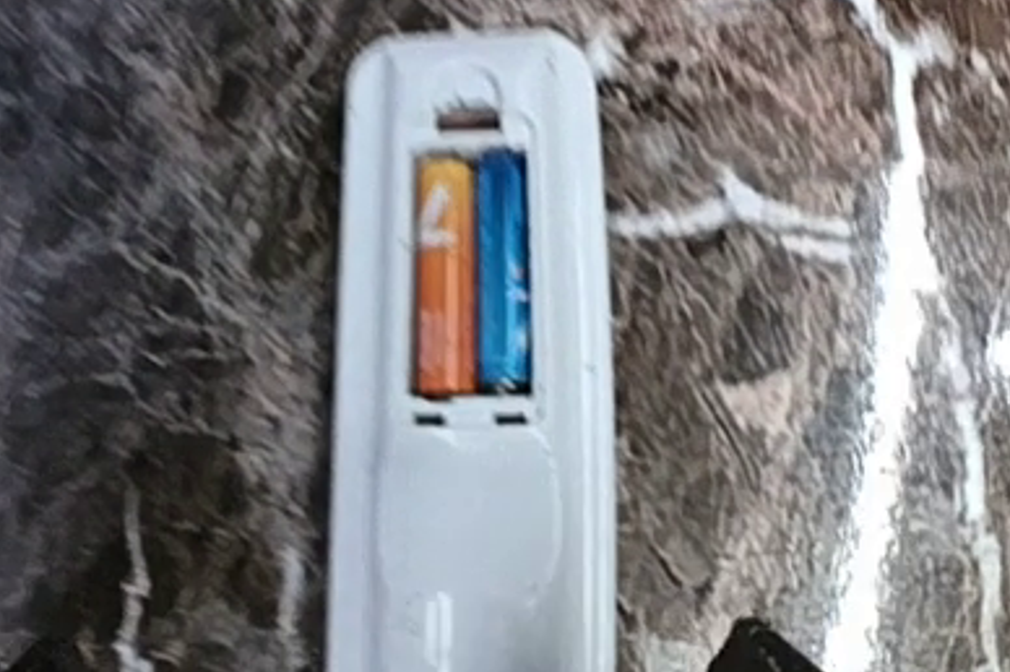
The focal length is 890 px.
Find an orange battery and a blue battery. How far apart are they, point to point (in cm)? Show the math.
Orange battery: at (443, 178), depth ≈ 16.2 cm
Blue battery: at (501, 168), depth ≈ 16.1 cm
Offset across the image ≈ 1.1 cm
Depth offset = 16.2 - 16.1 = 0.1 cm
Distance = sqrt(offset across the image^2 + depth offset^2) = sqrt(1.1^2 + 0.1^2) = 1.1 cm
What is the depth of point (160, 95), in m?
0.201
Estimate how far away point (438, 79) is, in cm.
16.9
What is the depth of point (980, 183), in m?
0.162
